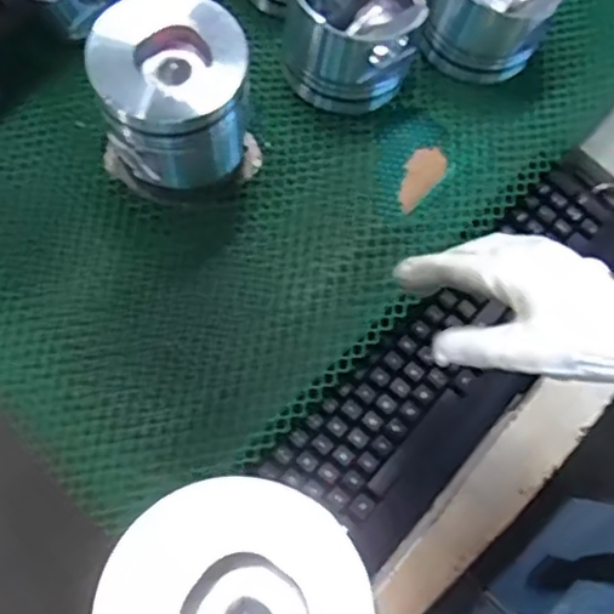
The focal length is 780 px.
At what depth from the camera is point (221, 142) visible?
0.605 meters

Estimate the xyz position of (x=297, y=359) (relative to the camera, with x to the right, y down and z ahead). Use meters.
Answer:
(-0.007, 0.040, 0.596)

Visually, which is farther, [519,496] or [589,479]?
[589,479]

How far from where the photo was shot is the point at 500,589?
76.2cm

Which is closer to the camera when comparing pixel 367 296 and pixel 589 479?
pixel 367 296

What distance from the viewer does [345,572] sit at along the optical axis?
1.032ft

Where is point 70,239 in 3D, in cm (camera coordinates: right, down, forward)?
(-19.0, -5.4, 62.3)

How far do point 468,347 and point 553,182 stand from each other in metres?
0.360

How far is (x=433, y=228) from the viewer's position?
64.4 centimetres

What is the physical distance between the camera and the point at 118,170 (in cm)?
63.8

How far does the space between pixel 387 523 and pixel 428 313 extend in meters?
0.184

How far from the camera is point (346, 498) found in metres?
0.653

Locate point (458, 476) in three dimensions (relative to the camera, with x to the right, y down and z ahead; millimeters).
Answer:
(128, 144, 668)

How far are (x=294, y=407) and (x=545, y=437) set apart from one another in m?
0.251

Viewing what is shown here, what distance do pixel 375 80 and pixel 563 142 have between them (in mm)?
182

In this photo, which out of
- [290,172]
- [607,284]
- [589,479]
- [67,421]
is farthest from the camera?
[589,479]

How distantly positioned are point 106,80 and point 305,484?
352 millimetres

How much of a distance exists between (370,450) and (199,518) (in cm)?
35.5

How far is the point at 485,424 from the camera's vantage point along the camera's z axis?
0.682 meters

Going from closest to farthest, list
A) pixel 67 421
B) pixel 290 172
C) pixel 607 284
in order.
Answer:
pixel 607 284 → pixel 67 421 → pixel 290 172

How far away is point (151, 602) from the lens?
0.313m

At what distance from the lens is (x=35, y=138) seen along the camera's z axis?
2.131 feet

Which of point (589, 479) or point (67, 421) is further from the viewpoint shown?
point (589, 479)
